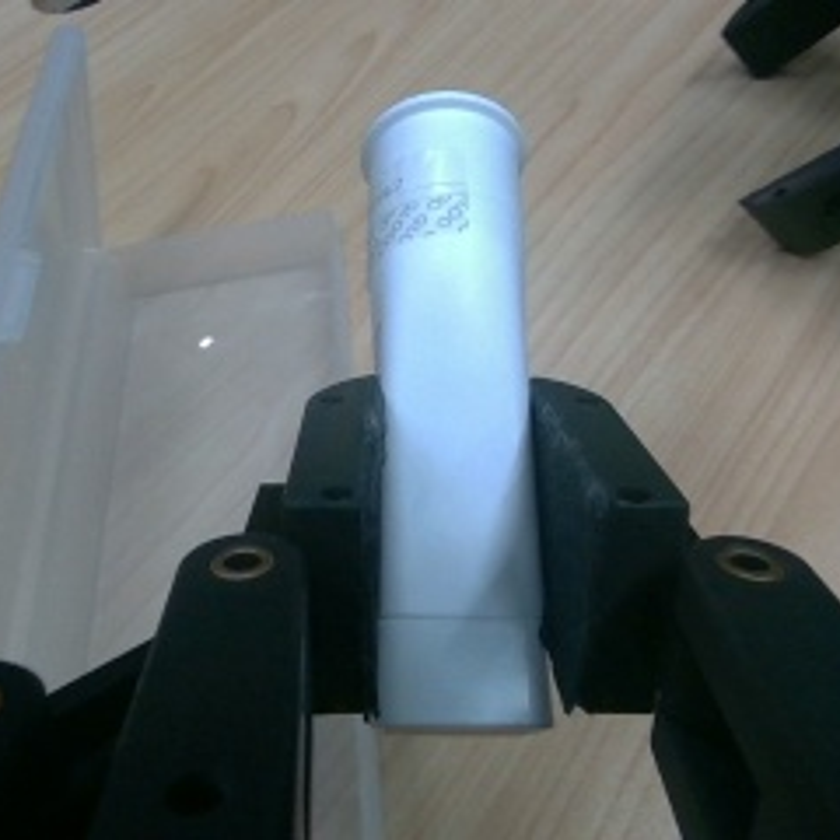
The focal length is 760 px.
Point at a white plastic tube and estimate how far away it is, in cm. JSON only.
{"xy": [460, 680], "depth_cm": 8.7}
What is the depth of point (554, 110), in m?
0.260
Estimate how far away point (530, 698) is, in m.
0.086
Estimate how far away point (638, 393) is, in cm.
19.4
